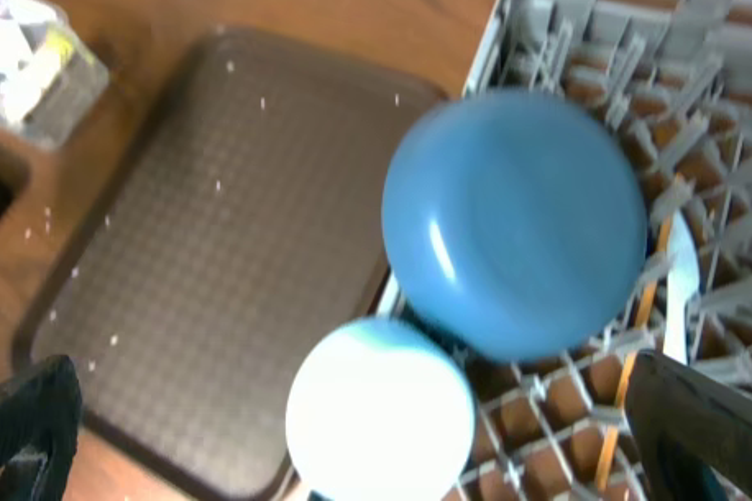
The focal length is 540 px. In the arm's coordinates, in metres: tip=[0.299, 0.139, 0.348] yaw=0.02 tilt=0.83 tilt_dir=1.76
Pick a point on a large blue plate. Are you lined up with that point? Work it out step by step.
Large blue plate: at (513, 222)
Going straight down, the gripper lands at: (431, 412)
Gap right in the image ≈ 0.057 m
Gap up in the image ≈ 0.114 m
Image right, in the arm's axes = (cos(yaw), sin(yaw)) = (cos(0.02), sin(0.02)) = (1.000, 0.020)
Image up, in the arm's axes = (-sin(yaw), cos(yaw)) = (-0.020, 1.000)
Move = gap right × image right + gap up × image up = 0.057 × (1.000, 0.020) + 0.114 × (-0.020, 1.000) = (0.055, 0.115) m
Goal = tip + move = (0.299, 0.139) + (0.055, 0.115) = (0.354, 0.254) m
Distance to move = √(0.055² + 0.115²) = 0.127 m
Lined up (within 0.02 m)? 0.127 ≥ 0.02, so no
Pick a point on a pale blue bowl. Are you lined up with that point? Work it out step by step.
Pale blue bowl: at (378, 409)
Going straight down, the gripper lands at: (431, 412)
Gap right in the image ≈ -0.029 m
Gap up in the image ≈ 0.001 m
Image right, in the arm's axes = (cos(yaw), sin(yaw)) = (cos(0.02), sin(0.02)) = (1.000, 0.020)
Image up, in the arm's axes = (-sin(yaw), cos(yaw)) = (-0.020, 1.000)
Move = gap right × image right + gap up × image up = -0.029 × (1.000, 0.020) + 0.001 × (-0.020, 1.000) = (-0.029, 0.000) m
Goal = tip + move = (0.299, 0.139) + (-0.029, 0.000) = (0.270, 0.139) m
Distance to move = √((-0.029)² + 0.000²) = 0.029 m
Lined up (within 0.02 m)? 0.029 ≥ 0.02, so no
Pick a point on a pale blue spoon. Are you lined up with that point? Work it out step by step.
Pale blue spoon: at (677, 280)
Going straight down, the gripper lands at: (431, 412)
Gap right in the image ≈ 0.184 m
Gap up in the image ≈ 0.094 m
Image right, in the arm's axes = (cos(yaw), sin(yaw)) = (cos(0.02), sin(0.02)) = (1.000, 0.020)
Image up, in the arm's axes = (-sin(yaw), cos(yaw)) = (-0.020, 1.000)
Move = gap right × image right + gap up × image up = 0.184 × (1.000, 0.020) + 0.094 × (-0.020, 1.000) = (0.182, 0.098) m
Goal = tip + move = (0.299, 0.139) + (0.182, 0.098) = (0.481, 0.237) m
Distance to move = √(0.182² + 0.098²) = 0.207 m
Lined up (within 0.02 m)? 0.207 ≥ 0.02, so no
